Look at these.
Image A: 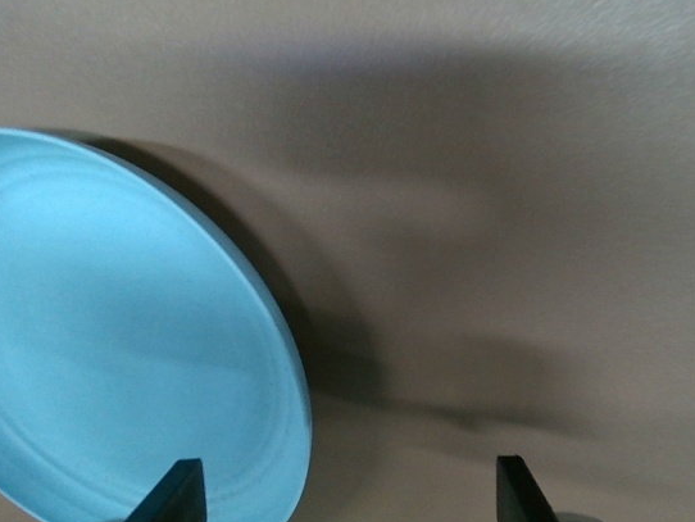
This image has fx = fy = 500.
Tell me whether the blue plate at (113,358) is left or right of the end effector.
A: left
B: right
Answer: A: left
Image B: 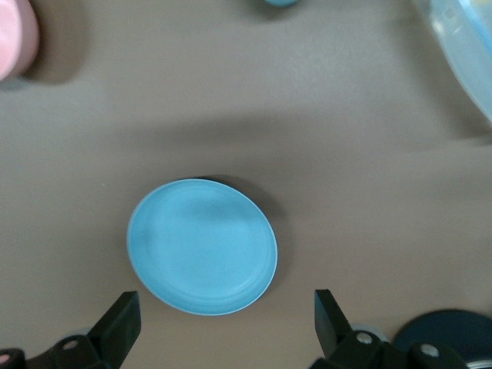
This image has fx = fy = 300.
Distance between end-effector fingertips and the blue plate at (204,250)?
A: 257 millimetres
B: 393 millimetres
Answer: A: 257 millimetres
